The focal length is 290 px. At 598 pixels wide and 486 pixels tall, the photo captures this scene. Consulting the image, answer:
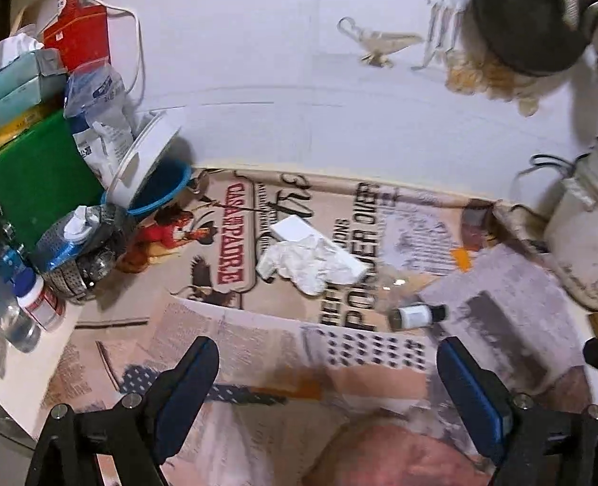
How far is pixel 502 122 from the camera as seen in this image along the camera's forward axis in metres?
0.390

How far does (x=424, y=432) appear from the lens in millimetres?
236

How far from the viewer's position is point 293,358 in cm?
30.9

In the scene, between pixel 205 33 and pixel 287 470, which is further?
pixel 205 33

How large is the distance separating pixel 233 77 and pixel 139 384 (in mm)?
474

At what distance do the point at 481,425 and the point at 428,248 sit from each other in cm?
41.3

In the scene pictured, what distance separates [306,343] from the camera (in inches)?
12.68

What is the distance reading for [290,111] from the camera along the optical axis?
465mm

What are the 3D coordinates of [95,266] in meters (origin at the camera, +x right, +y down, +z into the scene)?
(-0.292, 0.028, 0.342)

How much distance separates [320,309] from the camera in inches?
14.07

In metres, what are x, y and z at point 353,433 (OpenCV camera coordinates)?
(0.050, 0.189, 0.243)

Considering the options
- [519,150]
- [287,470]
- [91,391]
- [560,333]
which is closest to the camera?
[287,470]

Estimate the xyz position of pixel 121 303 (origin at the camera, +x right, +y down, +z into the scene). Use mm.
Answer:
(-256, 81, 358)

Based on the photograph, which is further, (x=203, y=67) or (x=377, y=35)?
(x=203, y=67)

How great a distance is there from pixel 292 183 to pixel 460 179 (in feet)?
1.042

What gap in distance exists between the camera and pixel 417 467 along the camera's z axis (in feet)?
0.681

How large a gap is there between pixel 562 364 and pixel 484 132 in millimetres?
405

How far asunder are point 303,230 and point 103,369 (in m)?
0.349

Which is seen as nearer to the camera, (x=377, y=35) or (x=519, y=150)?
(x=377, y=35)

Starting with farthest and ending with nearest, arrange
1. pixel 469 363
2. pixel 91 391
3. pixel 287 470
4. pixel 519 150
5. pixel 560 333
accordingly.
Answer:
pixel 519 150 → pixel 560 333 → pixel 91 391 → pixel 287 470 → pixel 469 363

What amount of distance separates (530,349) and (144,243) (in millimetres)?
616

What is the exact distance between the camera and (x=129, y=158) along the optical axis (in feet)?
1.181

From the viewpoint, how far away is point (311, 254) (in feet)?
1.196
